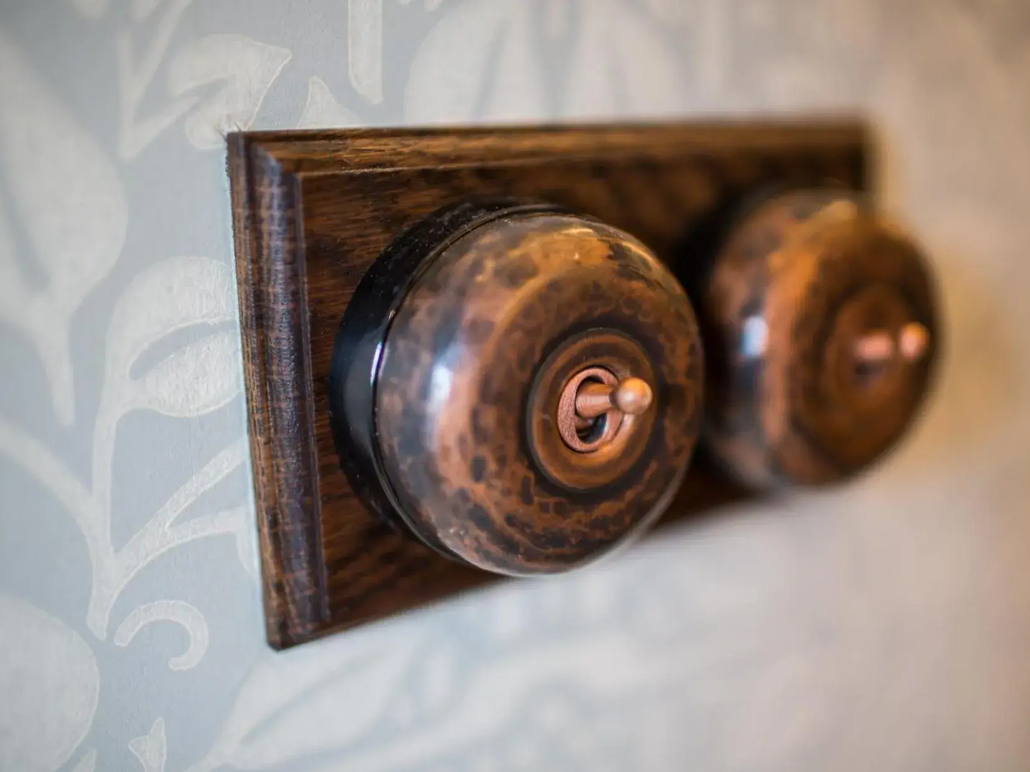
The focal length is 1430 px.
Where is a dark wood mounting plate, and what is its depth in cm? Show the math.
Pixel: (358, 217)
Opposite edges: (252, 463), (849, 122)
Size in pixels = √((849 − 252)² + (463 − 122)²) = 688 px
Actual size ≈ 15.0 cm
Distance from the camera = focal length × actual size / size in pixels = 1430 × 15.0 / 688 = 31.2 cm
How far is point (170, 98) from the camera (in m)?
0.292
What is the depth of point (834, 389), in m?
0.365
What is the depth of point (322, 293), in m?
0.301
